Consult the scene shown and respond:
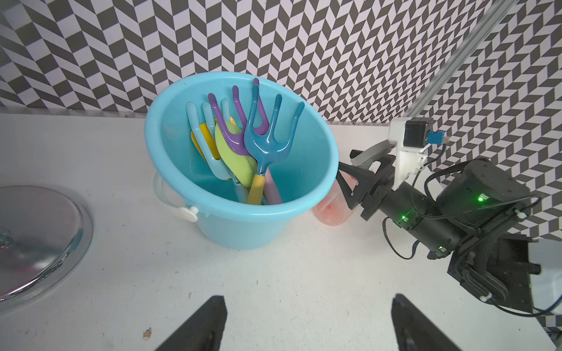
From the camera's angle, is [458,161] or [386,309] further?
[458,161]

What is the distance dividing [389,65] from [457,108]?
0.922ft

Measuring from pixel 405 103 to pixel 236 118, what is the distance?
0.701 metres

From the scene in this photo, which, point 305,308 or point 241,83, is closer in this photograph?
point 241,83

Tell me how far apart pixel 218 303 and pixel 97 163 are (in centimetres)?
39.1

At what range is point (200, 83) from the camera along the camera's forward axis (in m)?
0.255

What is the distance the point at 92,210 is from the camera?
0.948 feet

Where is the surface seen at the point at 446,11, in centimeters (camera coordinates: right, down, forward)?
(39.2, -40.9, 49.9)

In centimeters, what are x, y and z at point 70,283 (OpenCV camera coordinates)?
(-27.5, 11.6, 24.3)

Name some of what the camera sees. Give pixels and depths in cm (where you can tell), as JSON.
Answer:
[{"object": "pink spray bottle", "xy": [329, 212], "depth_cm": 40.0}, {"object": "gardening tools", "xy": [243, 146], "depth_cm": 29.0}, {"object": "blue bucket", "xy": [243, 231]}]

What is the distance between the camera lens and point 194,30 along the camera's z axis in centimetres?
36.0

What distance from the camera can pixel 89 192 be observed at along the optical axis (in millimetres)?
299

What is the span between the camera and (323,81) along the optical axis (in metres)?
0.540

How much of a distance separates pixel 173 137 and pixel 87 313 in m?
0.225

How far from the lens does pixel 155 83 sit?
1.328 feet

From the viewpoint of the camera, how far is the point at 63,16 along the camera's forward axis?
0.294 meters

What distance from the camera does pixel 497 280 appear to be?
0.741ft

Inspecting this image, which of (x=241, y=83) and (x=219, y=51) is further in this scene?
(x=219, y=51)
